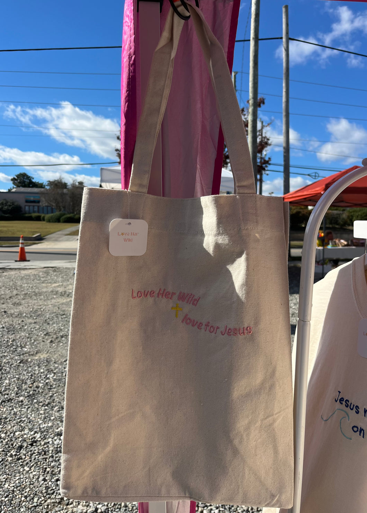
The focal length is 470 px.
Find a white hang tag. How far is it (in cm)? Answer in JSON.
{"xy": [128, 237], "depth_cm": 65.4}
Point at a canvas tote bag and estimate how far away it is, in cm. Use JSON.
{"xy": [183, 330], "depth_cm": 66.2}
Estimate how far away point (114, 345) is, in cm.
65.6
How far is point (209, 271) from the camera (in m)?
0.66
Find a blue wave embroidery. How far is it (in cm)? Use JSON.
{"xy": [341, 420], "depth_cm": 72.2}
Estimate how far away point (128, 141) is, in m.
0.76
